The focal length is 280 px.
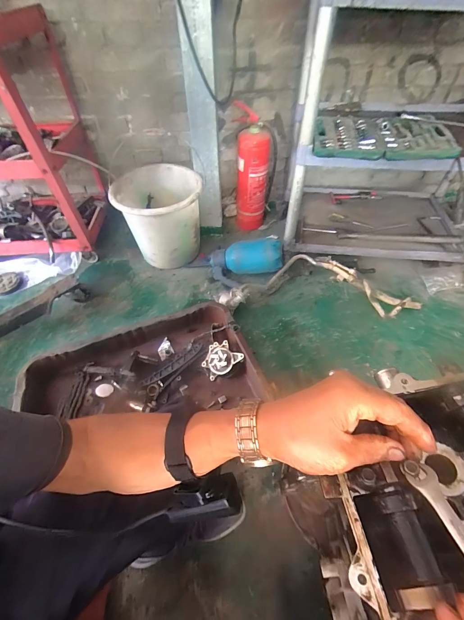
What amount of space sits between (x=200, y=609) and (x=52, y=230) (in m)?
1.233

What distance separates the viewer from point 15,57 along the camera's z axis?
0.834 m

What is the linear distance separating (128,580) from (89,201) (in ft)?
3.519

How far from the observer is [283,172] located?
1.225 metres

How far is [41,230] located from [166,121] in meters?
0.635

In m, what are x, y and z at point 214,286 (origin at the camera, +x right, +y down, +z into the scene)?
(-0.069, -0.092, 1.092)

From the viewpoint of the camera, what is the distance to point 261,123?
1083 mm

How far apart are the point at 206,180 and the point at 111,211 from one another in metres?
0.372

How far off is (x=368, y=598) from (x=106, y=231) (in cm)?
118.3

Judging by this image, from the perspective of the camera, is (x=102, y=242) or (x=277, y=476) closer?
(x=277, y=476)

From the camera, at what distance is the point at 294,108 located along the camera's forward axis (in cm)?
104.8

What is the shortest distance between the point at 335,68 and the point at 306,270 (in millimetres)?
608

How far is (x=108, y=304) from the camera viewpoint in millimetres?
1043

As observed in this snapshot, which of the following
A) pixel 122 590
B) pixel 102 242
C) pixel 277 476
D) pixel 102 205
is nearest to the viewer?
pixel 122 590

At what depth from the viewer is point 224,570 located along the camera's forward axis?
61.1 cm

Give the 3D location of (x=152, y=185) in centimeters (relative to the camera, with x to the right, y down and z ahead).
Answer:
(-30.2, -47.4, 107.5)

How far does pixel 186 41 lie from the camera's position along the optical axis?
0.680 meters

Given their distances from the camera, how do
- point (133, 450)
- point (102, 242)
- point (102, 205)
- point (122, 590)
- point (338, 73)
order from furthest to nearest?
point (102, 242) > point (102, 205) > point (338, 73) > point (122, 590) > point (133, 450)

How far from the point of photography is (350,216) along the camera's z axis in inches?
39.05

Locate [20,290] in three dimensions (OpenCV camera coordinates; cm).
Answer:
(-79.7, -7.4, 105.7)

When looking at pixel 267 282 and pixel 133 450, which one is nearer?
pixel 133 450

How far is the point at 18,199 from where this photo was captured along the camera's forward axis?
1.164 m

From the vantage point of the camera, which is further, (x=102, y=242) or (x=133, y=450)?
(x=102, y=242)
